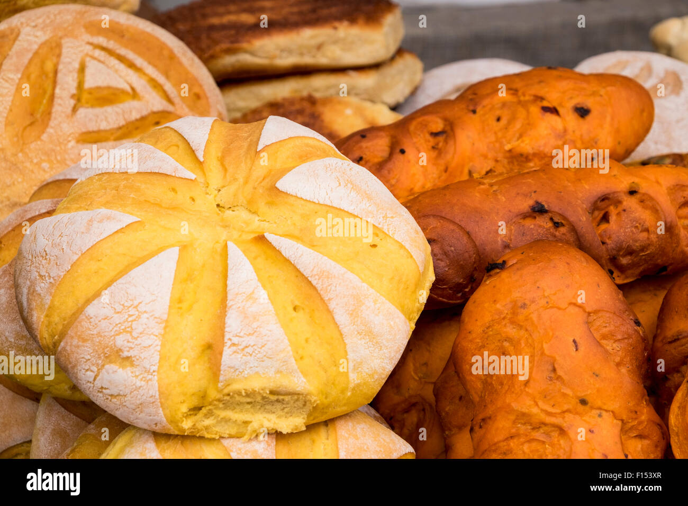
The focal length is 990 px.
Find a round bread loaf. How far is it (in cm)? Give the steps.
Position in the image: (224, 281)
Edge pixels: (18, 288), (431, 271)
Size in the image = sqrt((431 - 18)^2 + (288 - 271)^2) = 413 px
Actual size: about 23.7 cm
Depth = focal length * actual size / size in the image = 990 * 23.7 / 413 = 56.8 cm
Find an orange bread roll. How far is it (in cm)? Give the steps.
Position in the image: (504, 128)
Edge pixels: (350, 158), (650, 98)
Size in the image = sqrt((650 - 350)^2 + (158 - 98)^2) = 306 px
Actual size: about 22.9 cm
Depth = focal length * actual size / size in the image = 990 * 22.9 / 306 = 74.1 cm
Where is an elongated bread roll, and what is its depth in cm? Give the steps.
Position in the image: (555, 361)
Edge pixels: (501, 258), (605, 458)
Size in the image = sqrt((605 - 501)^2 + (458 - 258)^2) = 225 px
Actual size: about 13.4 cm
Depth = focal length * actual size / size in the image = 990 * 13.4 / 225 = 59.0 cm
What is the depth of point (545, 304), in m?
0.594
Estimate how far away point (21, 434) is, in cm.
68.0
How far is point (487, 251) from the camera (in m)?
0.661
